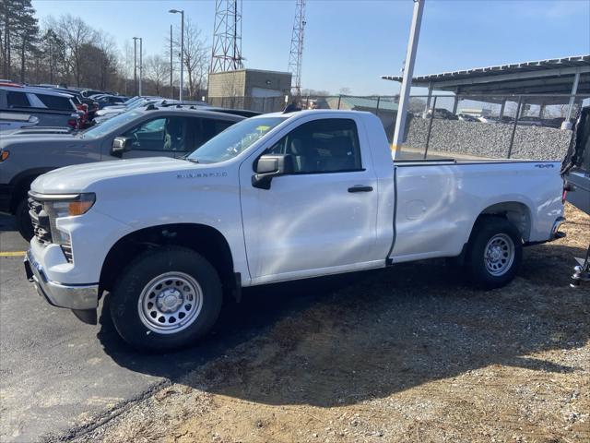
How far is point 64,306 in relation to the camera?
11.9ft

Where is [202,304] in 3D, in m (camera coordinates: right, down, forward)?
(-0.78, 0.70, 3.96)

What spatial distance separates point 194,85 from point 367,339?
53.8 m

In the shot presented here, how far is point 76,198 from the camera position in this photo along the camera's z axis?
138 inches

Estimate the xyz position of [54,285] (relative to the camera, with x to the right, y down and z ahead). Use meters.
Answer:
(-1.83, 0.49, 3.56)

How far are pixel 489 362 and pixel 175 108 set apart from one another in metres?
6.06

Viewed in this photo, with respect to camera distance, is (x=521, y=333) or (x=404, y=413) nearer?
(x=404, y=413)

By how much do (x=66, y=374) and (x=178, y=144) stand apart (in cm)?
454

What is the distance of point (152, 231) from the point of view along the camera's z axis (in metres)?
3.84

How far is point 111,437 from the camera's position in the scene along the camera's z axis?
2.90 meters

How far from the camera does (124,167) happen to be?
4031mm

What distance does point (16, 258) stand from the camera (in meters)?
6.21

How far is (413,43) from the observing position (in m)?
9.16

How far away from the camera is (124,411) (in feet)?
10.4

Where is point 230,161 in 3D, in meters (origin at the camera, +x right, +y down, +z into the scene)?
(-0.55, -0.52, 4.03)

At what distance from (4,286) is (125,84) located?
70562mm

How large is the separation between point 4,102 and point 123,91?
2406 inches

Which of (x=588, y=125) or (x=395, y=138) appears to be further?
(x=395, y=138)

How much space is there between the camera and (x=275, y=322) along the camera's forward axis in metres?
4.59

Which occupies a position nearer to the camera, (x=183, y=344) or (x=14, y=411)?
(x=14, y=411)

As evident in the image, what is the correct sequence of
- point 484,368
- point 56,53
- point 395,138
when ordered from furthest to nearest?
point 56,53 > point 395,138 > point 484,368

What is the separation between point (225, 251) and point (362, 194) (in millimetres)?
1433

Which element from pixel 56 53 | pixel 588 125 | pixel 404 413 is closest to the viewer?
pixel 404 413
